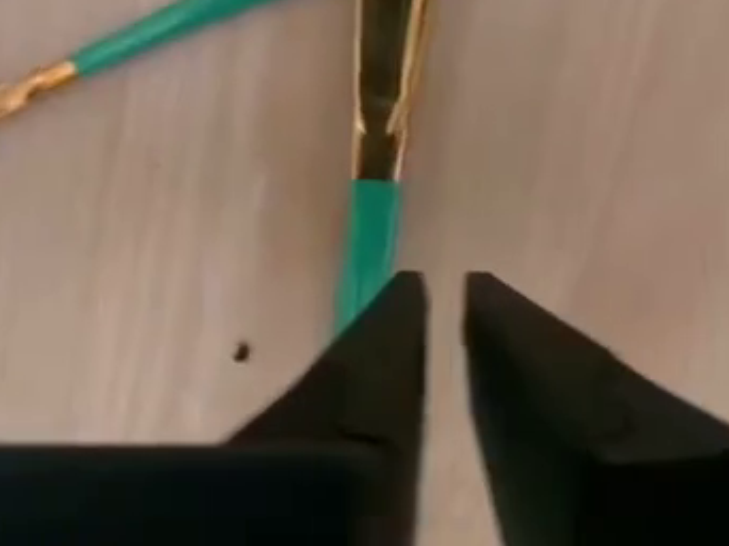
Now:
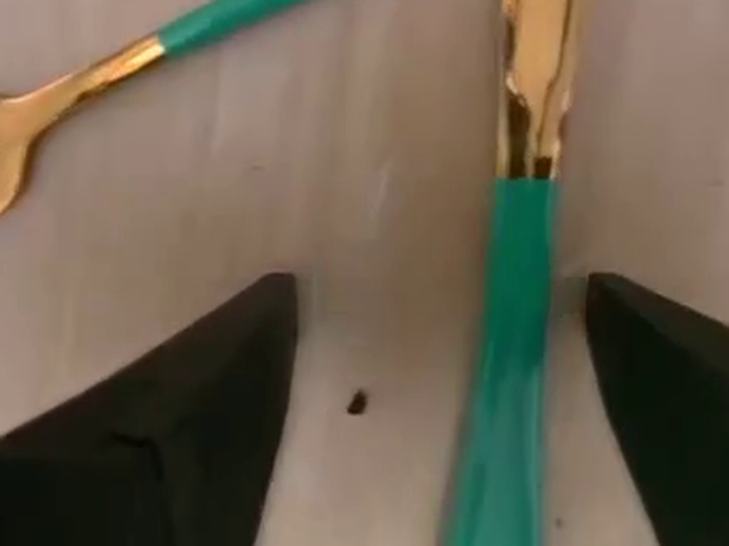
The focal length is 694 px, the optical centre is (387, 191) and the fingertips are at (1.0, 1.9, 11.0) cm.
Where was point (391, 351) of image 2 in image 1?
[266, 315]
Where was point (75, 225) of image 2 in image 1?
[6, 207]
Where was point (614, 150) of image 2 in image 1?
[449, 158]
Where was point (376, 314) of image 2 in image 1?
[253, 286]
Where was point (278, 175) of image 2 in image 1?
[174, 174]
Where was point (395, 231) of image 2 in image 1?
[268, 221]
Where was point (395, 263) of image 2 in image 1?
[268, 247]
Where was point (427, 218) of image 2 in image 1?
[294, 211]
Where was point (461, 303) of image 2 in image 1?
[318, 279]
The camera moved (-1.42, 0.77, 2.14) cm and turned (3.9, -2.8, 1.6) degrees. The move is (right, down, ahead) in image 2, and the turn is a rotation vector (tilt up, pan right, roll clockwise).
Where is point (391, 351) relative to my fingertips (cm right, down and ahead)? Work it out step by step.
Match in image 1: (266, 315)
Lens distortion: small
Without the rotation = (266, 315) rotated by (-3.9, 2.8, -1.6) degrees = (303, 366)
Disparity in x = 303 - 391 = -88 px
Pixels from centre = 303 - 387 = -84 px
Depth = (focal length · move right - pixels from centre · move ahead) / disparity = (694 · (-1.42) - (-84) · 2.14) / (-88) = (-985.48 - (-179.76)) / (-88) = -805.72 / (-88) = 9.2 cm
Right of the camera = (x - centre x) · depth / focal length = (391 - 387) · 9.2 / 694 = 0.1 cm
Down from the camera = (y - centre y) · depth / focal length = (351 - 191) · 9.2 / 694 = 2.1 cm
From the fingertips = (right, down, depth) - fingertips = (0.1, 2.1, 9.2) - (1.0, 1.9, 11.0) = (-0.9, 0.2, -1.8) cm
Is that point where the fingertips would close? yes
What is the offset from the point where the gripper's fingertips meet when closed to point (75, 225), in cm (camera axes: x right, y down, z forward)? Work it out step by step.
Match in image 1: (6, 207)
Lens distortion: small
Without the rotation = (6, 207) rotated by (-3.9, 2.8, -1.6) degrees = (49, 263)
Disparity in y = 263 - 225 = 38 px
Pixels from centre = 263 - 191 = 72 px
Depth = (focal length · move down - pixels from centre · move ahead) / disparity = (694 · 0.77 - 72 · 2.14) / 38 = (534.38 - 154.08) / 38 = 380.3 / 38 = 10.0 cm
Right of the camera = (x - centre x) · depth / focal length = (75 - 387) · 10.0 / 694 = -4.5 cm
Down from the camera = (y - centre y) · depth / focal length = (225 - 191) · 10.0 / 694 = 0.5 cm
From the fingertips = (right, down, depth) - fingertips = (-4.5, 0.5, 10.0) - (1.0, 1.9, 11.0) = (-5.5, -1.4, -1.0) cm
Is that point where the fingertips would close? no
